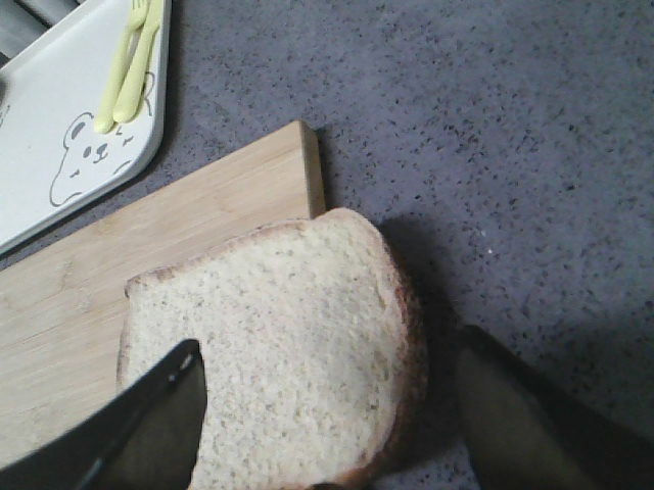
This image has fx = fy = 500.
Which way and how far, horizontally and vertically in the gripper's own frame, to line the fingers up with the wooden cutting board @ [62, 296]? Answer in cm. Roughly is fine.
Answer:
It's 16 cm to the left and 7 cm down.
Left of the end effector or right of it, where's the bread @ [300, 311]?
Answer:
I'd say left.
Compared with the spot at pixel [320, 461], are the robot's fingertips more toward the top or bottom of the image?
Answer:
The robot's fingertips are closer to the top edge than the spot at pixel [320, 461].
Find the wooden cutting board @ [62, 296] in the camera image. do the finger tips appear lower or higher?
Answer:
The finger tips are lower in the camera image.
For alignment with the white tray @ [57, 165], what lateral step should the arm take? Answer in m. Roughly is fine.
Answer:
Around 0.22 m to the left.
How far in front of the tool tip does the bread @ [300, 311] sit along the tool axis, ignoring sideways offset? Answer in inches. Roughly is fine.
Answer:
3 in forward.
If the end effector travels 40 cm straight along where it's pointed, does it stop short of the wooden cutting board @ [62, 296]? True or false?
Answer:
false
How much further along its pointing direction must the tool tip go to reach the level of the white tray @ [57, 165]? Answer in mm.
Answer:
That'd be 310 mm.
